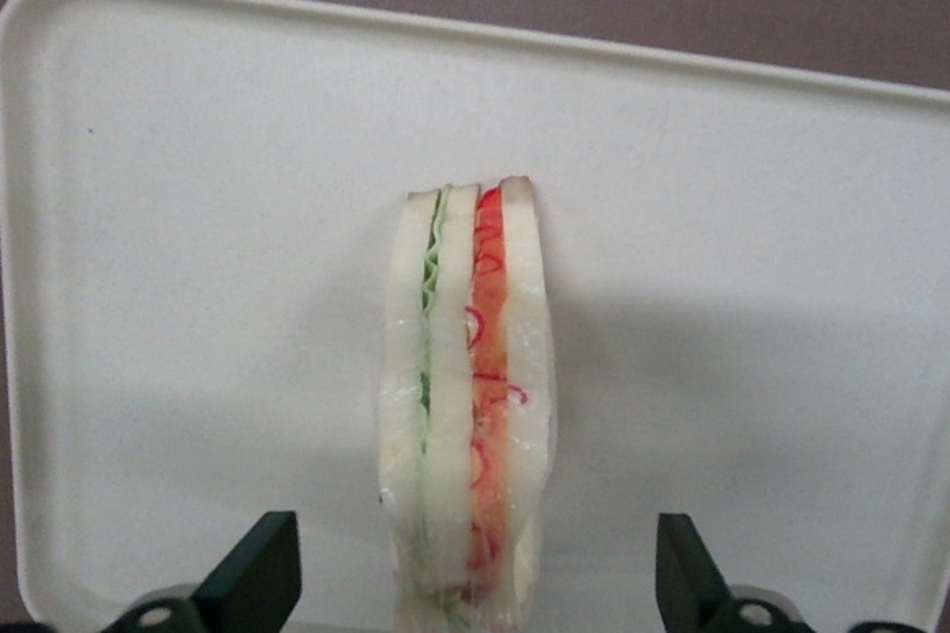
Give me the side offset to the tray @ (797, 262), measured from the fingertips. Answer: Something like 114 millimeters to the right.
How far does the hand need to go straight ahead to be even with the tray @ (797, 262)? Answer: Roughly 89 millimeters.
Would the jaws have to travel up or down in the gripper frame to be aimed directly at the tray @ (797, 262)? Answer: Move up.
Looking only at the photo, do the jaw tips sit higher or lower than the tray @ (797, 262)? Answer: In the photo, the jaw tips appear lower than the tray @ (797, 262).
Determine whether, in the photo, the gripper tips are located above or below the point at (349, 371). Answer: In the photo, the gripper tips are below the point at (349, 371).
